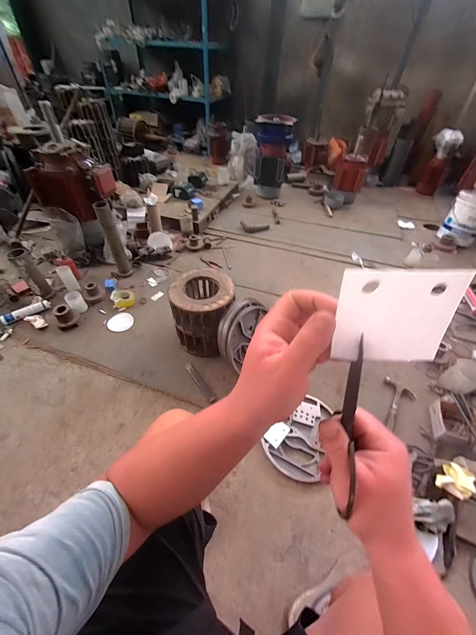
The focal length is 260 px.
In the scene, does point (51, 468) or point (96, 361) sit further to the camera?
point (96, 361)

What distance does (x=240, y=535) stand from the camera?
0.85 metres

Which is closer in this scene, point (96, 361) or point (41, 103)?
point (96, 361)

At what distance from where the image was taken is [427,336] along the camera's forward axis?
0.737ft

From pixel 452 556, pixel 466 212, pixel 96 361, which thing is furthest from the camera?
pixel 466 212

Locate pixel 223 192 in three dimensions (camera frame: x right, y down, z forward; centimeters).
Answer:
(-13.8, -120.4, 248.8)

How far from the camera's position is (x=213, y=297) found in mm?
1117

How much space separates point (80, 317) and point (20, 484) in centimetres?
76.8

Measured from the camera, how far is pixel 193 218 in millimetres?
2113

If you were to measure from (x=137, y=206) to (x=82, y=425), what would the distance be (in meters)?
1.72

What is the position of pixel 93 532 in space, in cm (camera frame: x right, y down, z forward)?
(-14.9, 22.2, 26.7)

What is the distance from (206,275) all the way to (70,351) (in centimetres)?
79.4

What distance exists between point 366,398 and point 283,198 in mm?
2199

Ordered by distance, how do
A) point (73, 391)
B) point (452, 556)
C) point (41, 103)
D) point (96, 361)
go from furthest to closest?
point (41, 103) → point (96, 361) → point (73, 391) → point (452, 556)

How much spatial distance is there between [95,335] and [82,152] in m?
1.16

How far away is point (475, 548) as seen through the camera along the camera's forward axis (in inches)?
32.69

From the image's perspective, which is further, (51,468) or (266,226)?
(266,226)

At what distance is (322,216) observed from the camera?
2.48 meters

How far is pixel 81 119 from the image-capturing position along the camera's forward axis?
1943mm

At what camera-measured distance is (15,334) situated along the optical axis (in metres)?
1.35

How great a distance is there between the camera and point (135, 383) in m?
1.19

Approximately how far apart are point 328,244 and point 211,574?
7.058 ft

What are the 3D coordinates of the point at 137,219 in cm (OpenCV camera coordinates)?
(-83.2, -80.7, 213.7)
